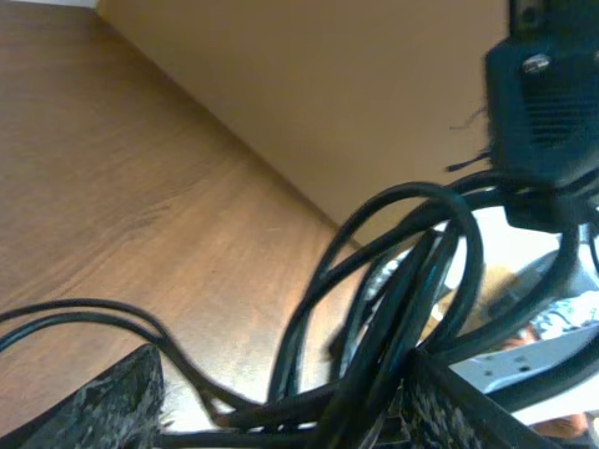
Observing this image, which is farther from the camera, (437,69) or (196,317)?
(437,69)

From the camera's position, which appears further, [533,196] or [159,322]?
[159,322]

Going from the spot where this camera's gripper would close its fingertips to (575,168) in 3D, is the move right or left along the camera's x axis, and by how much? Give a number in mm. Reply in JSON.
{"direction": "right", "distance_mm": 81}

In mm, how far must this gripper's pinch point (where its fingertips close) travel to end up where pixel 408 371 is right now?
28

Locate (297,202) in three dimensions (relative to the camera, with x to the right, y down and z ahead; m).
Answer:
(-0.005, -0.046, 0.866)

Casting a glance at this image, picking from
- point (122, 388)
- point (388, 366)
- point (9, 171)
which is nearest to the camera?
point (122, 388)

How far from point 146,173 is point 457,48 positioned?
1.922ft

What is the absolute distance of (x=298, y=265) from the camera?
0.698 m

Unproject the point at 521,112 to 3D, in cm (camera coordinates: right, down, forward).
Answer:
(7.3, -3.7, 13.5)

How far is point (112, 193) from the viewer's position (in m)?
0.508

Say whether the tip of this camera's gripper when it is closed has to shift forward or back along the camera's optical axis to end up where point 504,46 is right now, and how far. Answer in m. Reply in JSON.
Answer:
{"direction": "forward", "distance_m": 0.063}

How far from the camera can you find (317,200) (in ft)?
3.033

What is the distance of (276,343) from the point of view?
1.732ft

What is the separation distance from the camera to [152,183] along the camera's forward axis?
577 mm

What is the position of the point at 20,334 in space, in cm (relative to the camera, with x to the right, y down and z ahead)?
(-23.0, 9.1, 32.5)

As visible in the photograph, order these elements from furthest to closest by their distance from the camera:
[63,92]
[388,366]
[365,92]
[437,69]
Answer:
[365,92] → [437,69] → [63,92] → [388,366]

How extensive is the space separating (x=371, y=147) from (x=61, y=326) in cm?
66.5

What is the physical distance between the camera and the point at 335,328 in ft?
2.106

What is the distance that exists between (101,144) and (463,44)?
2.086ft

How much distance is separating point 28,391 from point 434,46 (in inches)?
30.74

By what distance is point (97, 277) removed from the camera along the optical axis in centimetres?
41.2

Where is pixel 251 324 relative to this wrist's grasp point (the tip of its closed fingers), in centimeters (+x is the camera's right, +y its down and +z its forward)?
(-5.9, 9.6, 42.6)

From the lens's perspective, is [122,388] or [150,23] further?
[150,23]

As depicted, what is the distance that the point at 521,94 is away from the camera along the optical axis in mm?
141

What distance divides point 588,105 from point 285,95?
2.508ft

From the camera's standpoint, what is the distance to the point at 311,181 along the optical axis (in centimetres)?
91.0

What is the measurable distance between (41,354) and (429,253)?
344 millimetres
